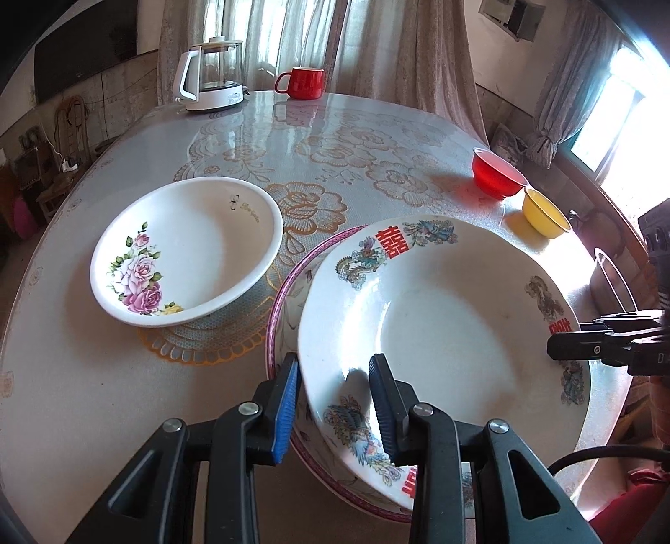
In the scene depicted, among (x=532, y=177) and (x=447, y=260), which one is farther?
(x=532, y=177)

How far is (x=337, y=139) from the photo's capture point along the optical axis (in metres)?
0.355

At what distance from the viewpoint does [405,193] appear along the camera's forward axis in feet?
0.935

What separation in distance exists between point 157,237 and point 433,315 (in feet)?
0.727

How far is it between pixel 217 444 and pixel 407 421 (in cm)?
5.8

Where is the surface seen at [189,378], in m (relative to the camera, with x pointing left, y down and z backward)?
(0.084, 0.051, -0.128)

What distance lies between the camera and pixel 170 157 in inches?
10.60

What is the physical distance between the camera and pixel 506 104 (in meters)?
1.674

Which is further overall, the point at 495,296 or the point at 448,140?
the point at 448,140

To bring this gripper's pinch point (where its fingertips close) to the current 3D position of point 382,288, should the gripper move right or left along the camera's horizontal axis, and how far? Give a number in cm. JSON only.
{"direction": "right", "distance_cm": 3.1}

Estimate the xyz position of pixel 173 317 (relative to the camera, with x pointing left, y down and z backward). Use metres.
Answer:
(0.084, 0.013, -0.118)

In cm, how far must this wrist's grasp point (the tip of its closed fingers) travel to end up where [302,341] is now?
2.6

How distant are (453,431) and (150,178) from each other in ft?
1.186

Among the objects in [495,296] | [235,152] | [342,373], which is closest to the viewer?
[342,373]

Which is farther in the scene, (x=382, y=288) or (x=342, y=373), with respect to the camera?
(x=382, y=288)

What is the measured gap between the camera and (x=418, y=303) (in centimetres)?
16.3

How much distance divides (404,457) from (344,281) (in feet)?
0.325

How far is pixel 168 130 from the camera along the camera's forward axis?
0.333 metres

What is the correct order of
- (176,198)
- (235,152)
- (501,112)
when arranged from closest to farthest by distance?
(176,198), (235,152), (501,112)

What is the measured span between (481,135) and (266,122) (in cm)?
205.5

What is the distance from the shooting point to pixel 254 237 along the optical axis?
0.188 metres

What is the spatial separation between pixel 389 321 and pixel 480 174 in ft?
1.134

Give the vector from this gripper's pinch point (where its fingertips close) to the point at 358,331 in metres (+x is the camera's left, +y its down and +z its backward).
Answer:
(-0.014, -0.014, -0.005)

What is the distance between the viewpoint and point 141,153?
275 millimetres

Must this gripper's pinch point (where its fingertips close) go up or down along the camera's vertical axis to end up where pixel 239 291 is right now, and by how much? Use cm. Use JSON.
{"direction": "up", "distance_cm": 3.5}

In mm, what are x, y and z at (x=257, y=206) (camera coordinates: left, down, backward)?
(61, -69, -193)

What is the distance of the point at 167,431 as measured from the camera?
6.1 cm
